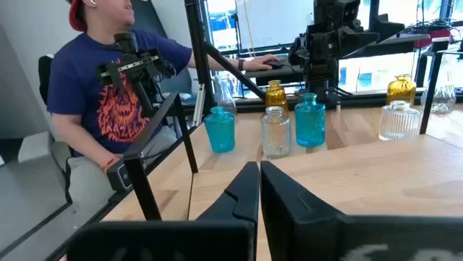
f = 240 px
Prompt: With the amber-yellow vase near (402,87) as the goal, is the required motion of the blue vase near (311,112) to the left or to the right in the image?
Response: right

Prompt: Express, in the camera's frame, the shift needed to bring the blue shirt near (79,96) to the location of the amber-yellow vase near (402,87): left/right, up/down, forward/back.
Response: 919 mm to the right / 2 mm up / 154 mm back

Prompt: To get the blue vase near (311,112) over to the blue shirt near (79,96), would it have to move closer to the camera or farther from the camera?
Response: farther

